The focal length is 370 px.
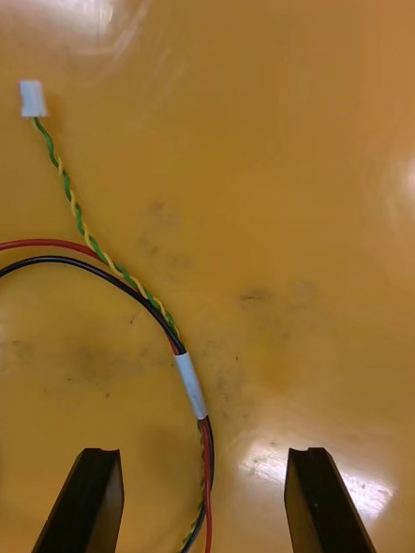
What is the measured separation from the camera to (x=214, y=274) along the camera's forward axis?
10.8 centimetres

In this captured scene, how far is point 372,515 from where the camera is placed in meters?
0.132

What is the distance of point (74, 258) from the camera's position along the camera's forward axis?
0.354 feet

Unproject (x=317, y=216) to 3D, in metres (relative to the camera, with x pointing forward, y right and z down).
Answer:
(0.102, 0.030, -0.017)

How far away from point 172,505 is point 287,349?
7.4cm

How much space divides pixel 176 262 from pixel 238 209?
2.3cm

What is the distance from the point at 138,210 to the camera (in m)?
0.103

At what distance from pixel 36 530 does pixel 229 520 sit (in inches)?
2.93

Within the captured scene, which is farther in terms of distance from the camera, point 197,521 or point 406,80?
point 197,521

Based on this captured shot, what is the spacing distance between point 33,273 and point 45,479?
78 mm

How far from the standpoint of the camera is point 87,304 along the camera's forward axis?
0.365 ft

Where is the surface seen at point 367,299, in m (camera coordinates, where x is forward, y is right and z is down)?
(0.109, 0.047, 0.007)

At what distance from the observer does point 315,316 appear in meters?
0.111

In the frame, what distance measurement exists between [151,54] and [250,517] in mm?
153

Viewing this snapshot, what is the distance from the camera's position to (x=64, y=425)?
4.88 inches

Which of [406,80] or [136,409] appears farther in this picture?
[136,409]

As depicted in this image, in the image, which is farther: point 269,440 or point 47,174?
point 269,440

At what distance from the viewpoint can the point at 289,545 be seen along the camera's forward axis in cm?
13.7

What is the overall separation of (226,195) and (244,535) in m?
0.124

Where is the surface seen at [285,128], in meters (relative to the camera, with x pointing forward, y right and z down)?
(0.096, 0.020, -0.038)

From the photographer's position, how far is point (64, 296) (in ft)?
0.364
